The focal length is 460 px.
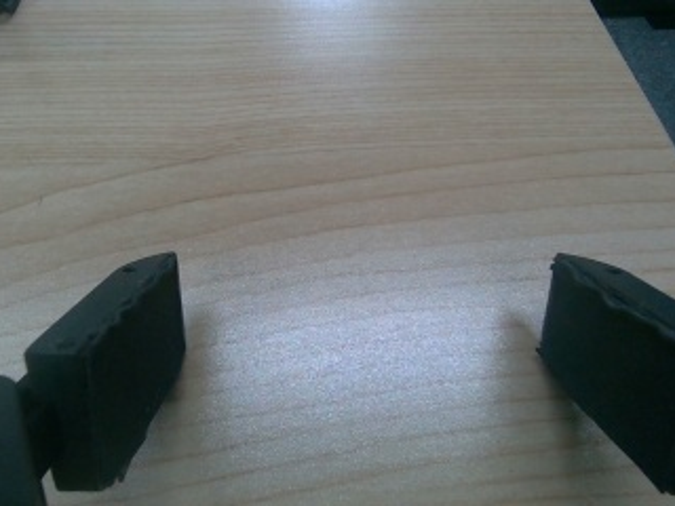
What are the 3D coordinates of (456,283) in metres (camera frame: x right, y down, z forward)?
(0.029, 0.008, 0.114)

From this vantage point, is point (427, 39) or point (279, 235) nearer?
point (279, 235)

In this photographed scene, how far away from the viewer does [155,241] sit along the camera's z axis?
0.12 m

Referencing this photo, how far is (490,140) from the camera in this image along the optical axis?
5.41 inches

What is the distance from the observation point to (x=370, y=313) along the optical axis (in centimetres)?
11.0

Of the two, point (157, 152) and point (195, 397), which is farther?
point (157, 152)

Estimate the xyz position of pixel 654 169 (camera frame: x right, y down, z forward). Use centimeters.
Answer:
(9.1, -2.4, 13.3)

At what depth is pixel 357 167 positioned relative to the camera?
131 millimetres

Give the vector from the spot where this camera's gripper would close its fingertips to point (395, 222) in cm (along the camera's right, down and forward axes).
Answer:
(1.0, -1.5, 1.0)

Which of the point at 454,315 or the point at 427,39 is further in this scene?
the point at 427,39

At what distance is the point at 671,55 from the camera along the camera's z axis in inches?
40.41

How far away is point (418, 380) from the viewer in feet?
0.34

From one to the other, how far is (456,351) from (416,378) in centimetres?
1.2

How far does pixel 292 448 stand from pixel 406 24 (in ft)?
0.47

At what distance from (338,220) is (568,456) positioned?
75mm

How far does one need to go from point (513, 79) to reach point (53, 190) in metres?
0.14

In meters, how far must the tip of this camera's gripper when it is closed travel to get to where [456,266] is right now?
0.03

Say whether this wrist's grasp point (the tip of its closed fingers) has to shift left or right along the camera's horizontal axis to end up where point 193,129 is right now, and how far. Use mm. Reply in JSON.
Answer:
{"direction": "left", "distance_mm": 49}

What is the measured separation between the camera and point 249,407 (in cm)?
9.9

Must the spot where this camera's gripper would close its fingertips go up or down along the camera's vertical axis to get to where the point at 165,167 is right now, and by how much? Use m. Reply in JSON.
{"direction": "up", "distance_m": 0.031}

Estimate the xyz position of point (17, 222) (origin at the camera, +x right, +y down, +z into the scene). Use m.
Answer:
(-0.085, -0.008, 0.119)

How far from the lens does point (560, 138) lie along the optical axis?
138mm

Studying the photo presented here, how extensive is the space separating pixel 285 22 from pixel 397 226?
0.09 meters

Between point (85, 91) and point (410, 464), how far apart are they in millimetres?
143

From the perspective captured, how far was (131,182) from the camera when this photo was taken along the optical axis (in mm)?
127
